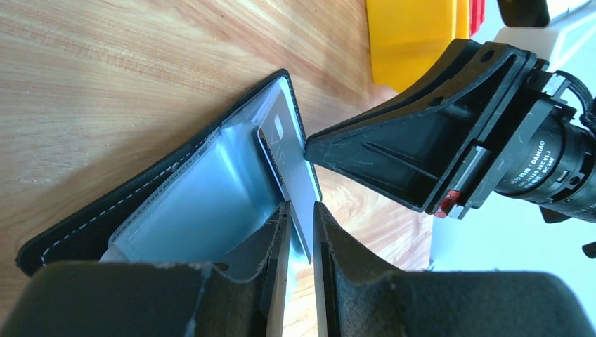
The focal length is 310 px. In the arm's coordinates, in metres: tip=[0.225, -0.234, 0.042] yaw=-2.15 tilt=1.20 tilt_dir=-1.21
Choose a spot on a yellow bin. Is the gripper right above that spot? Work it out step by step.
Yellow bin: pixel (415, 26)
Where the gripper would land: (244, 200)
Error right in the picture ≈ 0.153 m
Error up in the picture ≈ 0.142 m
Picture right, in the arm's axes = (cos(yaw), sin(yaw)) = (cos(-2.15), sin(-2.15)) = (-0.547, -0.837)
Picture up, in the arm's axes = (-sin(yaw), cos(yaw)) = (0.837, -0.547)
Move = error right · picture right + error up · picture up = 0.153 · (-0.547, -0.837) + 0.142 · (0.837, -0.547) = (0.035, -0.206) m
Goal = tip + move = (0.225, -0.234) + (0.035, -0.206) = (0.260, -0.440) m
Length of the move = √(0.035² + (-0.206)²) = 0.209 m
Lined up (within 0.02 m)? 0.209 ≥ 0.02, so no
